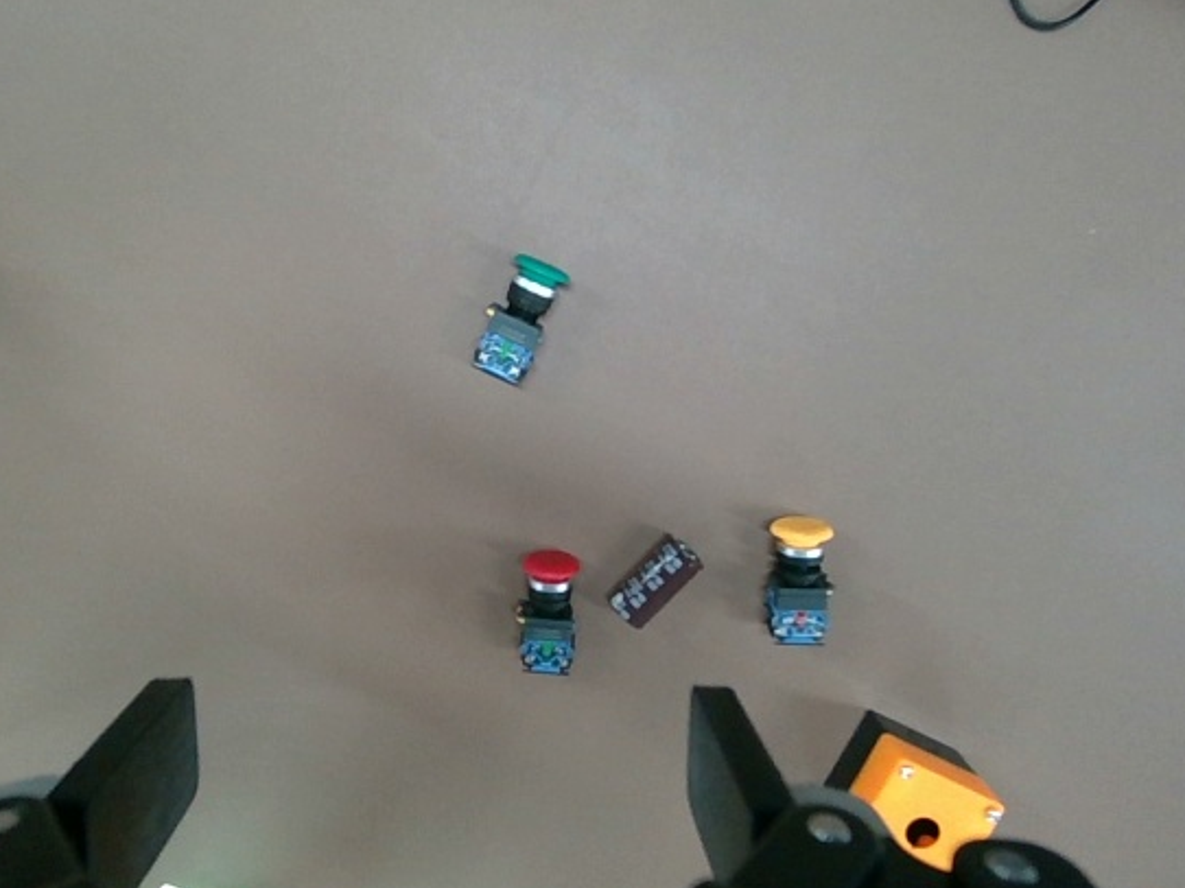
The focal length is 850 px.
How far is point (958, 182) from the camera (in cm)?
52.9
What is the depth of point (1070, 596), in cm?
55.8
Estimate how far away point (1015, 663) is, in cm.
56.7
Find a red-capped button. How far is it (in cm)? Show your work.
Position in the image: (547, 565)
Opposite edges: (523, 566), (580, 566)
Span in the image = 580 - 523 = 57 px
Physical span: about 3.8 cm
Distance = focal length * physical span / span in the image = 850 * 3.8 / 57 = 56.7 cm
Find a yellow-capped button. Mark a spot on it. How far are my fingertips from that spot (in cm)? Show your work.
Where the fingertips would meet: at (450, 707), depth: about 16.4 cm
Yellow-capped button: at (799, 532), depth: about 54.1 cm
Ahead = object depth - fingertip depth = 54.1 - 16.4 = 37.7 cm
Right of the fingertips: about 19.8 cm
Down from the fingertips: about 2.6 cm
Total distance = sqrt(ahead^2 + right^2 + down^2) = sqrt(37.7^2 + 19.8^2 + 2.6^2) = 42.7 cm
